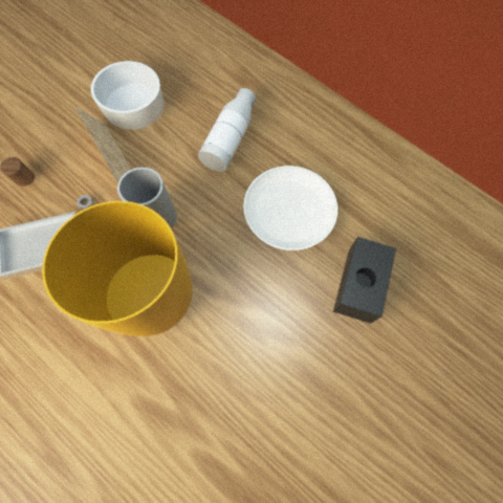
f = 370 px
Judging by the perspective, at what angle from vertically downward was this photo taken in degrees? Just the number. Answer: 21
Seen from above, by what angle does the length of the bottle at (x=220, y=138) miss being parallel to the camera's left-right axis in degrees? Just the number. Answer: 68
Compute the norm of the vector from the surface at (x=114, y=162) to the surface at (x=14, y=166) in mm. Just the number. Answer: 134
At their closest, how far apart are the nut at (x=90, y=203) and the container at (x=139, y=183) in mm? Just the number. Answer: 67
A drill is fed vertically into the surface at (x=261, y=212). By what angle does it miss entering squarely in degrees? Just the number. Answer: 1
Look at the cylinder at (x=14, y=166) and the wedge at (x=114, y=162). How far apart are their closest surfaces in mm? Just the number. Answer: 100
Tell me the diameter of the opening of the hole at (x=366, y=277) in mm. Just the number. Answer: 27
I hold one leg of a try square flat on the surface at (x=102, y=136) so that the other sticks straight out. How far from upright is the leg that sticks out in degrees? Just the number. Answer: 66
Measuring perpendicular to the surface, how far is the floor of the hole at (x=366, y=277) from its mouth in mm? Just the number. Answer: 24
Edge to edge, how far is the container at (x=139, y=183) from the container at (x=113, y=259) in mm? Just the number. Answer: 23
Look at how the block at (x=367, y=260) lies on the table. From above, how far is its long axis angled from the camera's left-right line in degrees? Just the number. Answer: 71
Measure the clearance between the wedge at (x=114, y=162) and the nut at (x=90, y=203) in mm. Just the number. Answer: 43
